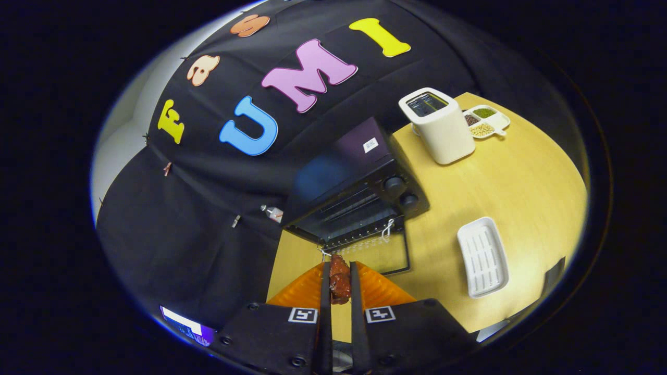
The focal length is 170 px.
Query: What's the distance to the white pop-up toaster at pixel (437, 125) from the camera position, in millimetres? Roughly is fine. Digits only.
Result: 284
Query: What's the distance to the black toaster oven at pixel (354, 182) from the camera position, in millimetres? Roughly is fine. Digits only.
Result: 285
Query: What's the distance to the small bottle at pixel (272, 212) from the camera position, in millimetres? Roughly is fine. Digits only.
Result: 712
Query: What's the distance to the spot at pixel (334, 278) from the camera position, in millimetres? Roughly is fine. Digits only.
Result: 108
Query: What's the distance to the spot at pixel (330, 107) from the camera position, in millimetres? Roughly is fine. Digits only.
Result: 668
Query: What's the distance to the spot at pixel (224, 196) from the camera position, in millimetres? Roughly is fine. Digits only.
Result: 917
